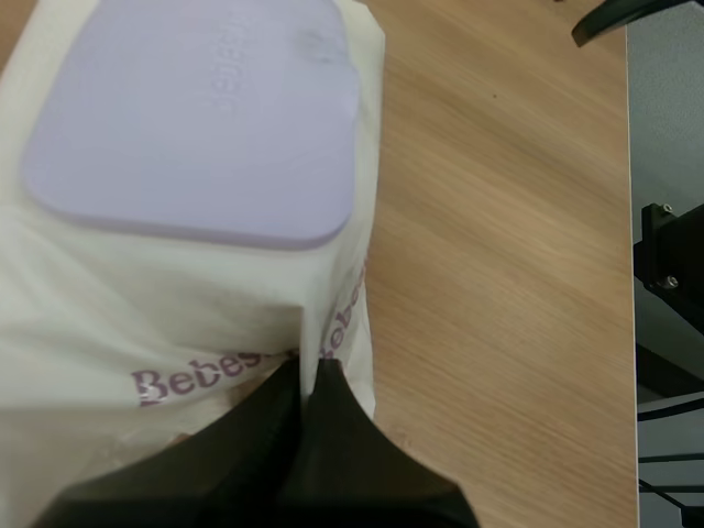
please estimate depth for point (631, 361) Approx. 0.237 meters
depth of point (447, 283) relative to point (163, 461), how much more Approx. 0.150 meters
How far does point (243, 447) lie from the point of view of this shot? Approx. 0.072 meters
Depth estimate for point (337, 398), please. Approx. 0.096 meters
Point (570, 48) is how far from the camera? Approx. 0.387 meters
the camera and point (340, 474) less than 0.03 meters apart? No
